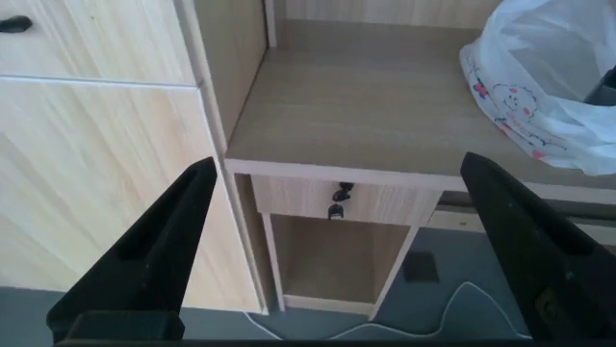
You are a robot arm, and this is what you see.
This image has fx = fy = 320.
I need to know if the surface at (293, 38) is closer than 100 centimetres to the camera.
Yes
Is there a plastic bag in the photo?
Yes, there is a plastic bag on the right.
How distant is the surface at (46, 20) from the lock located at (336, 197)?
About 36.9 centimetres, straight-line.
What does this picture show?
A gripper's dark jaws are in front of light wooden furniture with a desk surface, a small drawer below it, a cabinet on the left and a white plastic bag on the right.
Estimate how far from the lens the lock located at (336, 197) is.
It's about 44.4 centimetres away.
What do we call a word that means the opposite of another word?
It is called an antonym.
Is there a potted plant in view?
No, there is no potted plant in view.
